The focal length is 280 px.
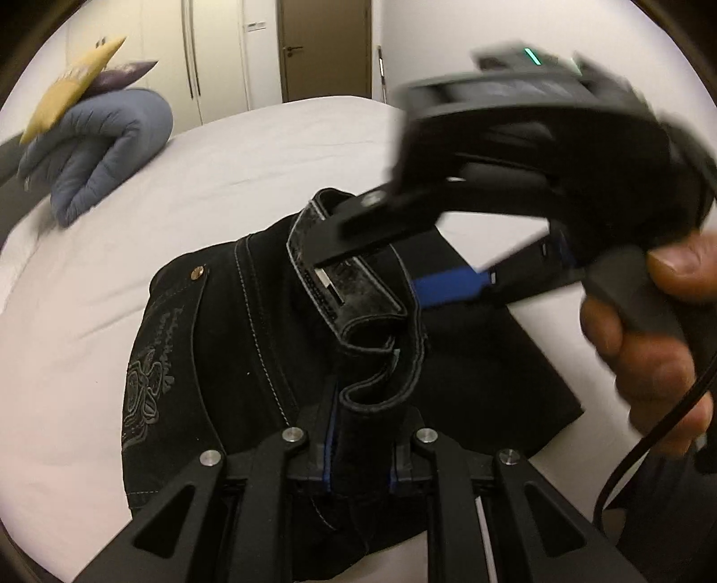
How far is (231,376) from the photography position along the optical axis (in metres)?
0.13

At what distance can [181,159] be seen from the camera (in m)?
0.59

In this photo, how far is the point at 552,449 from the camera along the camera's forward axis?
0.13 m

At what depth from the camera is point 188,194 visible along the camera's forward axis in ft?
1.30

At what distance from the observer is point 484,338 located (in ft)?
0.55

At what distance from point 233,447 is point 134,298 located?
241mm

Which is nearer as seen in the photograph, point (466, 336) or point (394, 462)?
point (394, 462)

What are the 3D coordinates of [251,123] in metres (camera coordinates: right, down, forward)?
(-0.399, -0.685, 0.789)

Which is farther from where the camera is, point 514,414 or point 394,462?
point 514,414

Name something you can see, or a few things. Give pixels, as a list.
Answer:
- yellow packet (76, 90)
- brown door (325, 45)
- white bed sheet (90, 278)

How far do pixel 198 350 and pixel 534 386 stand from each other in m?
0.21

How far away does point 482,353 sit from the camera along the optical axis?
0.16m

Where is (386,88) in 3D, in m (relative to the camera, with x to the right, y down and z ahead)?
(0.286, -2.355, 2.217)

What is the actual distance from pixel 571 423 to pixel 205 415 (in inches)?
9.16

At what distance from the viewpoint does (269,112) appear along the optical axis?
0.95m

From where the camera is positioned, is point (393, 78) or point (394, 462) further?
point (393, 78)

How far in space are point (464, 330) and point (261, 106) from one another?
2.87 meters

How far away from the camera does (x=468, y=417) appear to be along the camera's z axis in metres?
0.14
